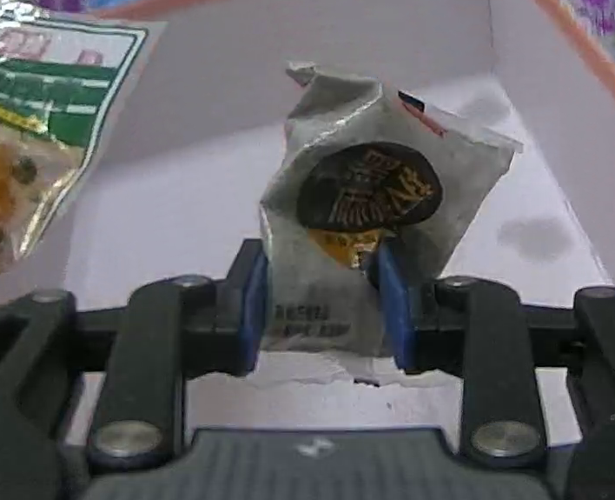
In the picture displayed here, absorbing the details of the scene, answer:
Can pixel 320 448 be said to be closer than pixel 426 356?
Yes

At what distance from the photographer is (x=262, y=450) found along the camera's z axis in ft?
0.202

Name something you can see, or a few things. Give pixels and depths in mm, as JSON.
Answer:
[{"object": "black oval label", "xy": [370, 179], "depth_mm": 147}]

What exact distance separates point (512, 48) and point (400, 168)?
255 mm

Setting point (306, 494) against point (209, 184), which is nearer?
point (306, 494)

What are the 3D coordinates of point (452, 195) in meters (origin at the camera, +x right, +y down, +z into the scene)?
(0.035, -0.013, 0.152)

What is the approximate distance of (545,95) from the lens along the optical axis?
1.070ft

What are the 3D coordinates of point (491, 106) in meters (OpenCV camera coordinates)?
(0.121, -0.091, 0.402)

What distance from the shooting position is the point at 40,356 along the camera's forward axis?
0.251 ft

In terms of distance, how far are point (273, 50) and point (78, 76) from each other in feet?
0.668

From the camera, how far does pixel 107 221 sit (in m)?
0.415

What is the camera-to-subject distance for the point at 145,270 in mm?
379

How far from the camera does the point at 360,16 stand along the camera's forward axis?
0.379 meters

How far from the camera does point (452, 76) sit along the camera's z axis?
1.373 ft

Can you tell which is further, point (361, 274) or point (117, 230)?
point (117, 230)

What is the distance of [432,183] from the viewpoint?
15.0 centimetres

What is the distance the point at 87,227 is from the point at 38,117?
0.739 ft

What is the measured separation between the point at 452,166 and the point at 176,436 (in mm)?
105
